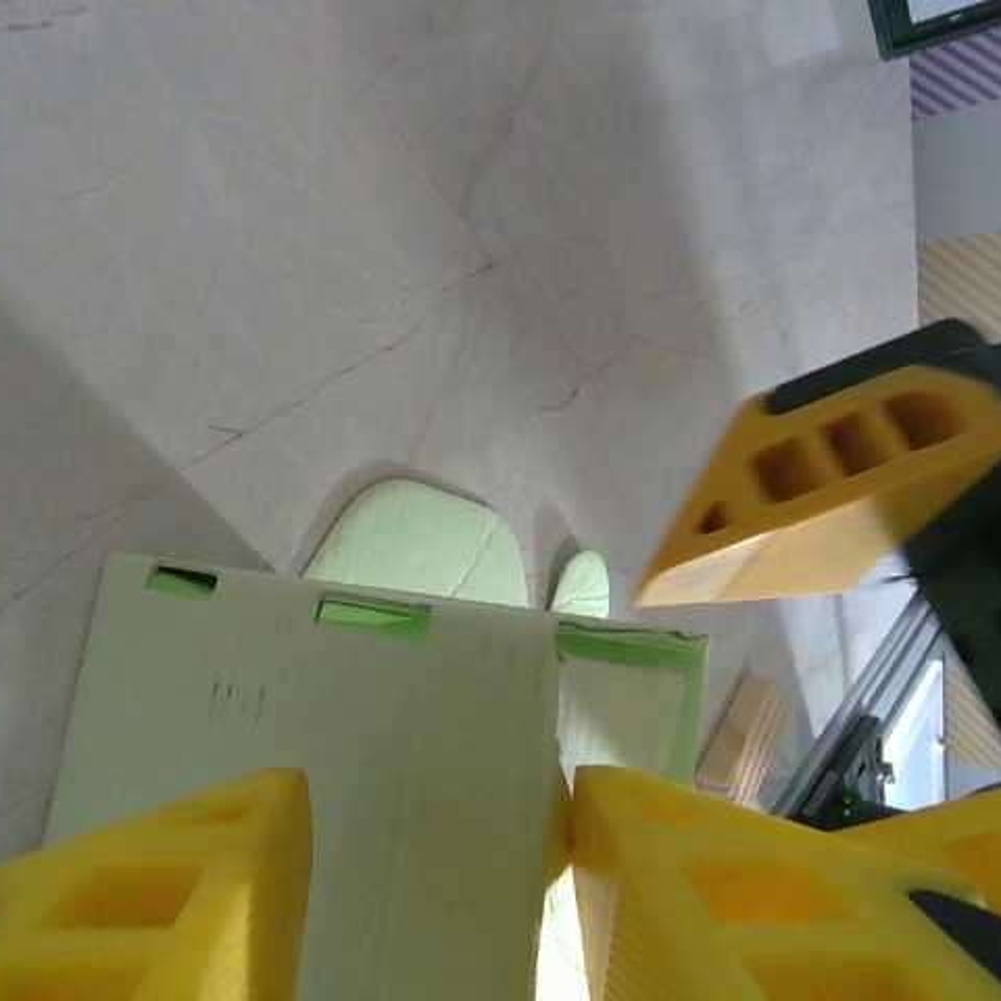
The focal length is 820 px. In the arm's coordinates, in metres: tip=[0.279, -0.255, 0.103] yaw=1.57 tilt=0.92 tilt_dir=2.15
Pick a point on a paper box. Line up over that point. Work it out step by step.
Paper box: at (401, 730)
Spot straight below the gripper: (437, 813)
Gap right in the image ≈ 0.002 m
Gap up in the image ≈ 0.008 m
Image right, in the arm's axes = (cos(yaw), sin(yaw)) = (cos(1.57), sin(1.57)) = (0.001, 1.000)
Image up, in the arm's axes = (-sin(yaw), cos(yaw)) = (-1.000, 0.001)
Move = gap right × image right + gap up × image up = 0.002 × (0.001, 1.000) + 0.008 × (-1.000, 0.001) = (-0.008, 0.002) m
Target = tip + move = (0.279, -0.255) + (-0.008, 0.002) = (0.271, -0.253) m
Distance to move = √((-0.008)² + 0.002²) = 0.008 m
Lined up before moving (within 0.02 m)? 0.008 < 0.02, so yes
